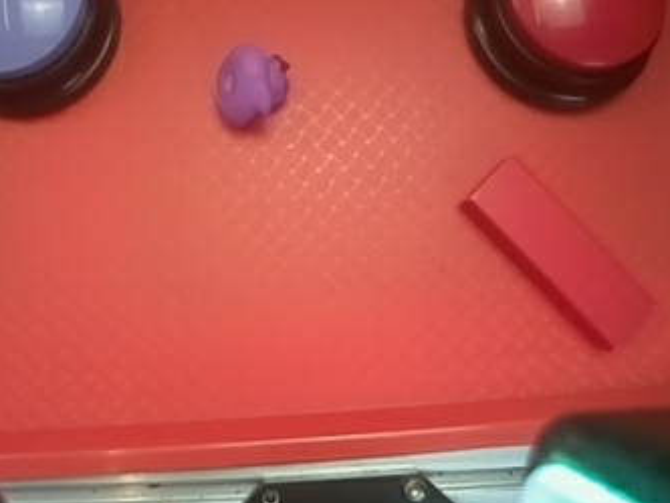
width of the thin red block at 560,251 in scene:
0.034 meters
object length the thin red block at 560,251:
0.092 meters
range the red tray at 279,374 to the red button at 566,5:
0.197 meters
